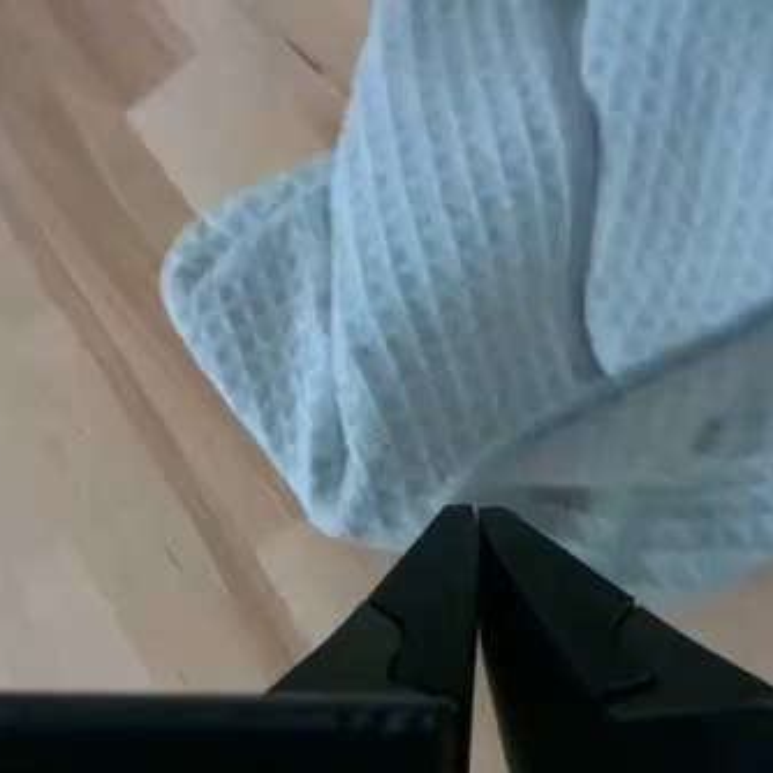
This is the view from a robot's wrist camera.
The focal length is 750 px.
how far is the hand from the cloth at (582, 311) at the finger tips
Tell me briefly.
About 9.6 cm straight-line.
